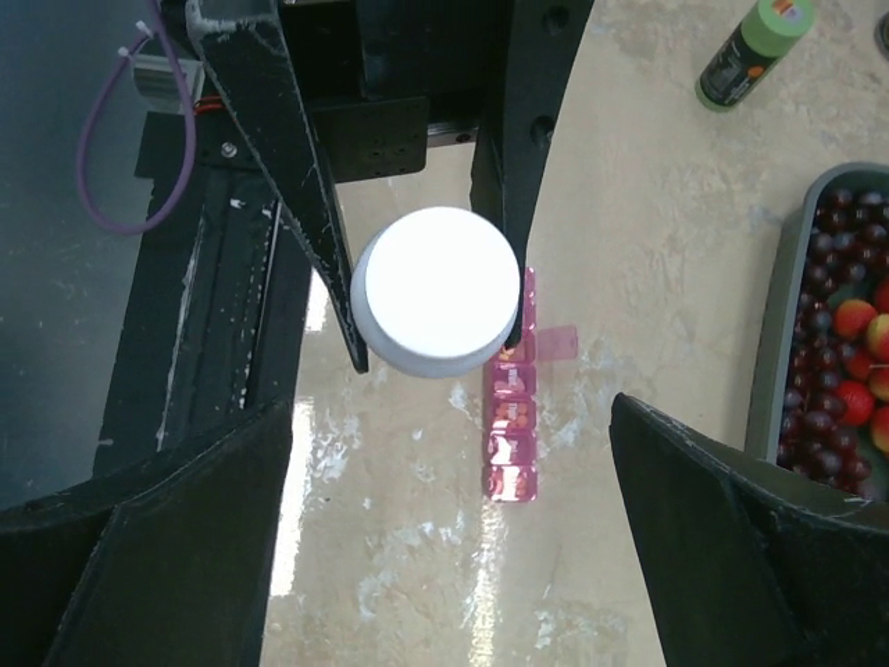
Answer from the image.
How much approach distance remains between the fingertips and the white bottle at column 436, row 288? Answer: ~1.4 cm.
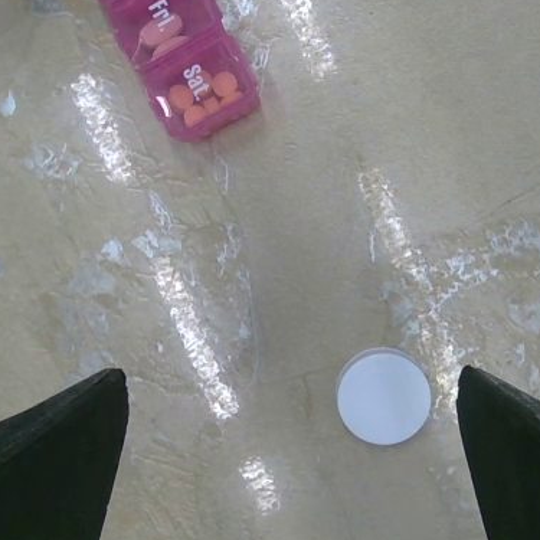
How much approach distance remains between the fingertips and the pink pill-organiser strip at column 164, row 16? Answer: ~14.4 cm.
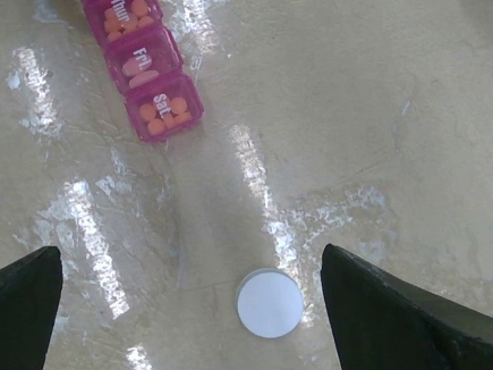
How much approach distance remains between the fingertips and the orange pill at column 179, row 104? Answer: ~12.0 cm.
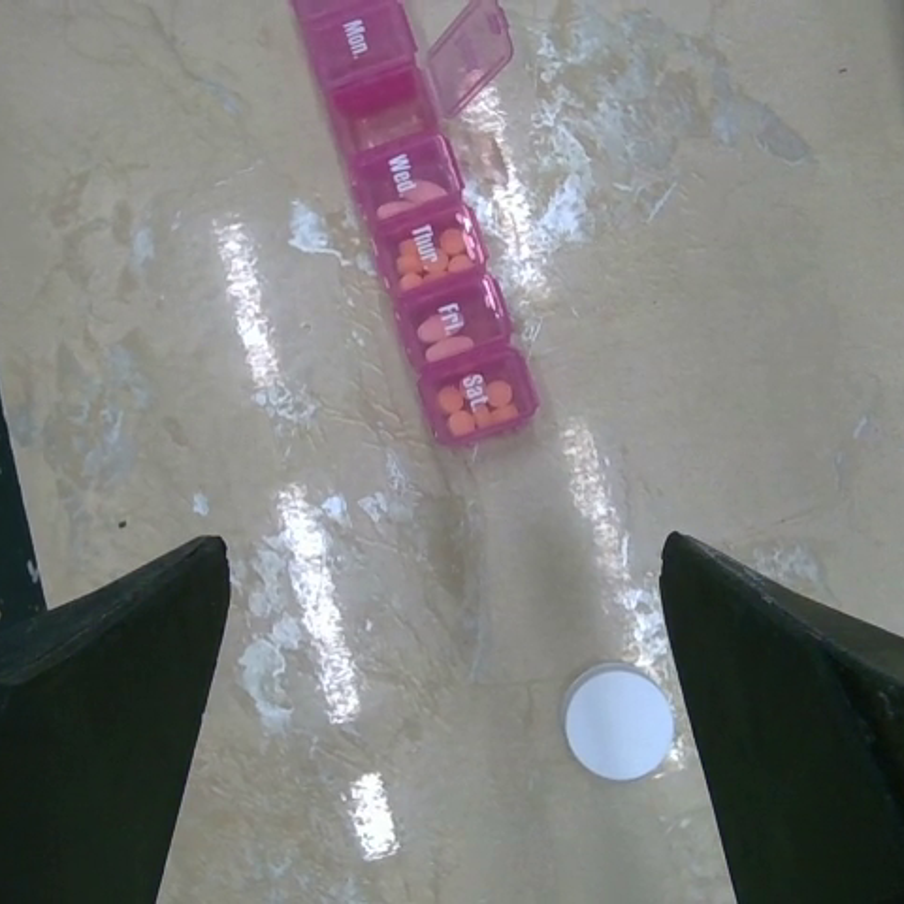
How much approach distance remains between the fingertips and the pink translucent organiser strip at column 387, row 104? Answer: ~21.3 cm.
